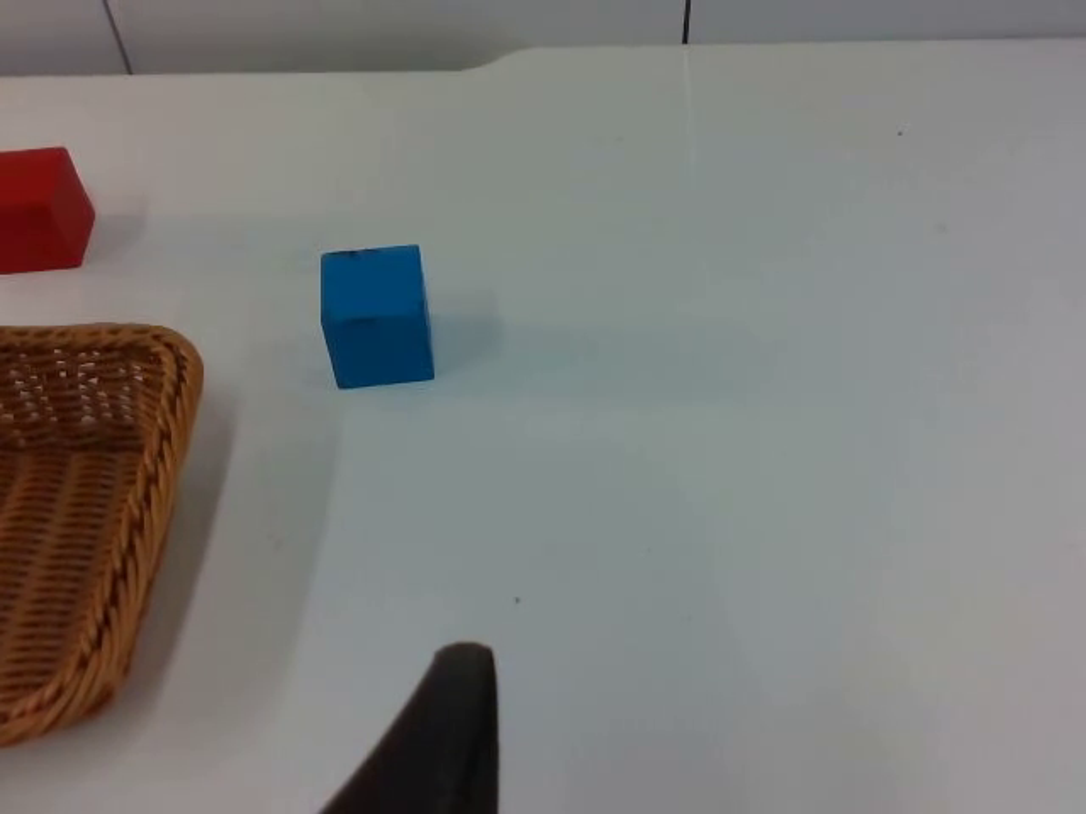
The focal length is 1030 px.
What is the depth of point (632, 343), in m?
0.543
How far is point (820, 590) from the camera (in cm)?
44.3
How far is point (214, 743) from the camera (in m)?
0.407
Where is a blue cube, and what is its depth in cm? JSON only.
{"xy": [375, 314], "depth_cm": 49.1}
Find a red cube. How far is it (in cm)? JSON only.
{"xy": [46, 212], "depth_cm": 56.5}
